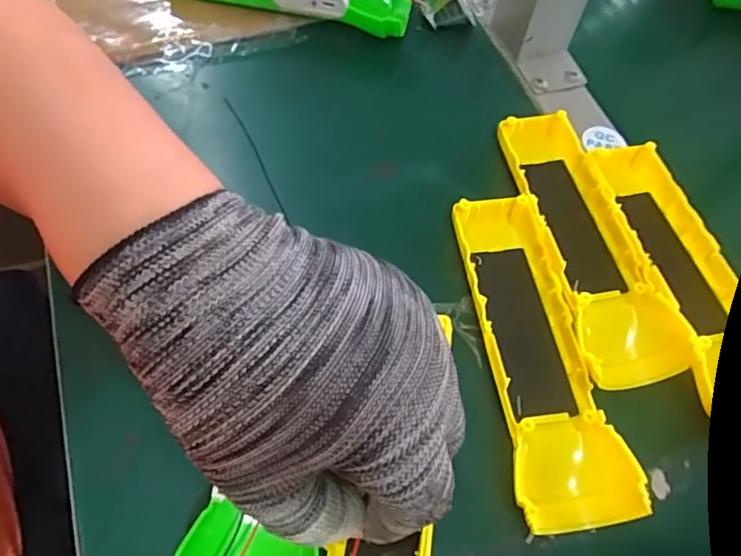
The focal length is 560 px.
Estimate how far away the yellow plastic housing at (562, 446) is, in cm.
26.7
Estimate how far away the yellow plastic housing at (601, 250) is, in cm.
29.6
